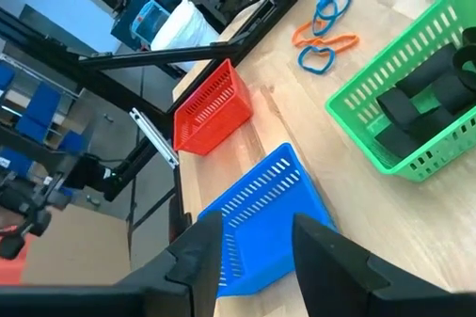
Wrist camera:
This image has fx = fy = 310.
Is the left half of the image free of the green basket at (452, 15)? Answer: yes
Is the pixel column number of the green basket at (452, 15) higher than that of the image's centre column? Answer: yes
